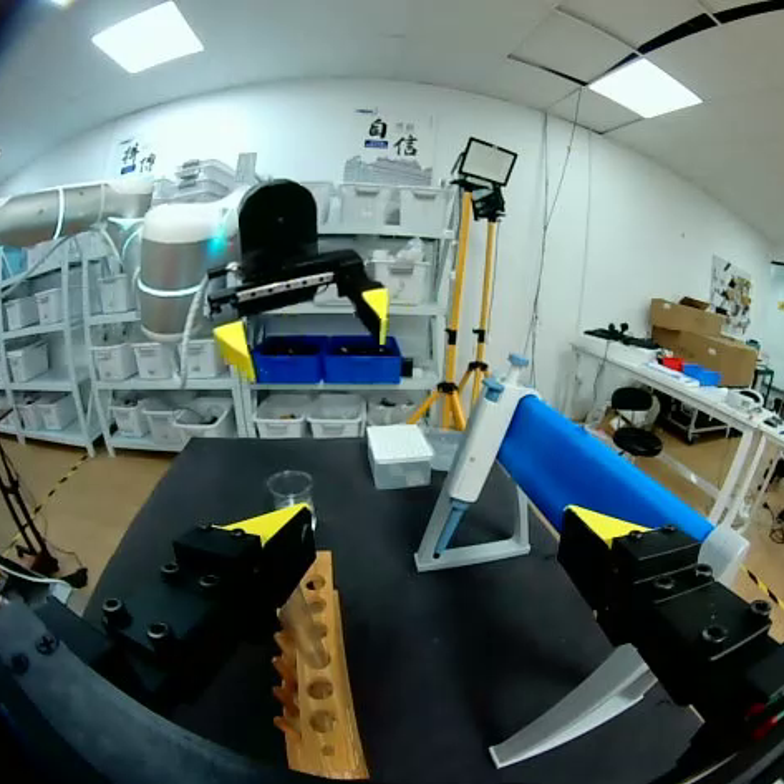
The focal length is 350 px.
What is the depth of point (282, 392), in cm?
207.8
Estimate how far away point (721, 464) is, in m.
2.129
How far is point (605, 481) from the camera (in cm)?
19.4
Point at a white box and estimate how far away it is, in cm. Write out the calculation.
Pixel: (396, 448)
Edge pixels: (368, 458), (431, 454)
Size in the image = √((431 − 368)² + (458 − 454)²) = 63 px
Actual size ≈ 10.9 cm
Depth = focal length × actual size ÷ size in the image = 350 × 10.9 ÷ 63 = 60.6 cm
